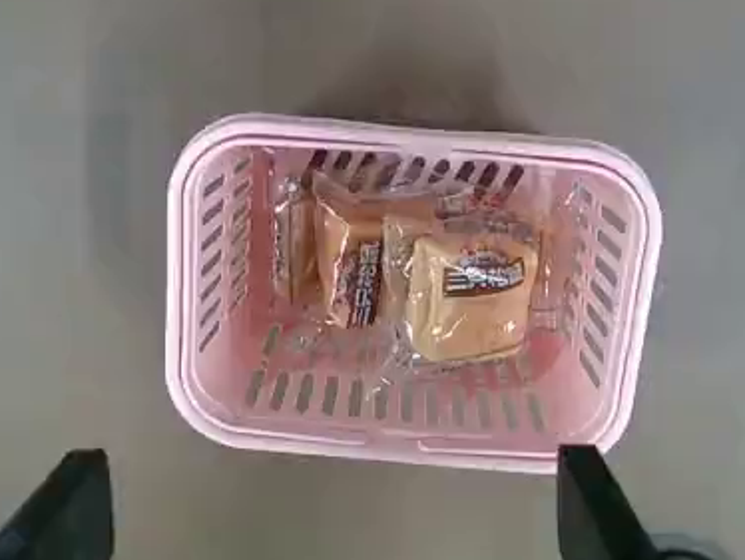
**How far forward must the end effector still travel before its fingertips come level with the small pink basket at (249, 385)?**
Roughly 13.3 inches ahead of the tips.

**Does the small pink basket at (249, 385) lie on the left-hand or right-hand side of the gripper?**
Left, no doubt.

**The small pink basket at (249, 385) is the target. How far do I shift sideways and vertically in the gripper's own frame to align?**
You'd move 3.1 inches to the left and 4.7 inches down.

